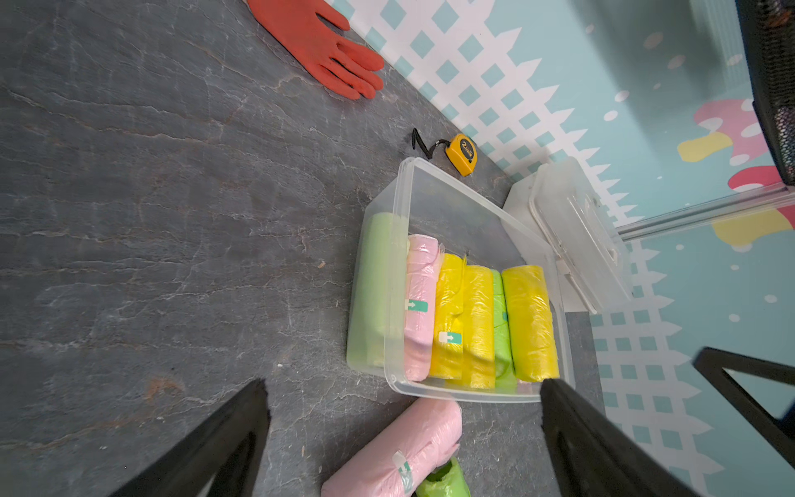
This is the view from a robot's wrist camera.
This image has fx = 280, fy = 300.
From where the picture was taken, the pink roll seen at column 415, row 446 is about 23.9 cm away.
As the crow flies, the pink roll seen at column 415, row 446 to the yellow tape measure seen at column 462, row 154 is 38.5 cm.
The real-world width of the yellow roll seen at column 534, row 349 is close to 5.2 cm.
